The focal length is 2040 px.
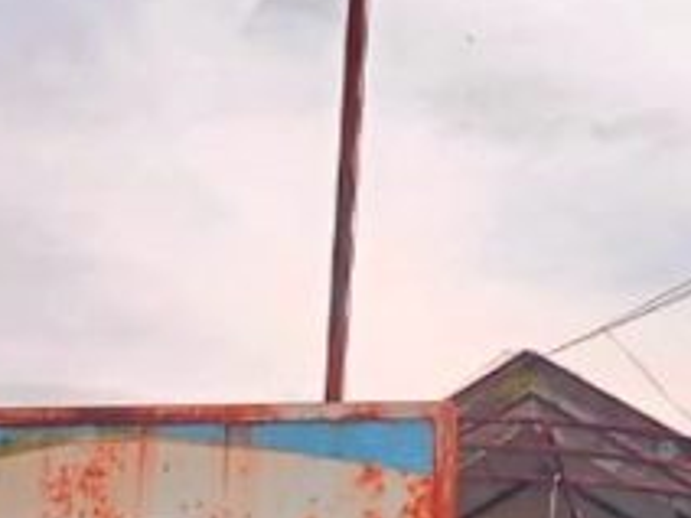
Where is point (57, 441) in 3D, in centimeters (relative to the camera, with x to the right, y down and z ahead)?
(-50, 32, 357)

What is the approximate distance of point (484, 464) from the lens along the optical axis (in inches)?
339

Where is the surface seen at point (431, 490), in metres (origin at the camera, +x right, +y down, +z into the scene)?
(0.14, 0.38, 3.40)

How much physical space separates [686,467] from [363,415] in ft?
14.3

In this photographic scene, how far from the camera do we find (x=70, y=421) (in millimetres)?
3572

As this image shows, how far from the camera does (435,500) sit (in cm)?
340

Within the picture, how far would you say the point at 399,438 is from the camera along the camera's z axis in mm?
3439

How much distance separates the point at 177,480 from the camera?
351 centimetres

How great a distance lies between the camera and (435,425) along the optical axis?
3.44 metres

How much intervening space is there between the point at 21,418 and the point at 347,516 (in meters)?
0.61

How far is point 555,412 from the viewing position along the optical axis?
880 cm

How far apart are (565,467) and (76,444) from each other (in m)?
5.76

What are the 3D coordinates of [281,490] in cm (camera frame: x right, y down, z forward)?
(-11, 39, 346)

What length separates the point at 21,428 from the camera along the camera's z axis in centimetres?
358

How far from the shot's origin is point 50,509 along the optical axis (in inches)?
139
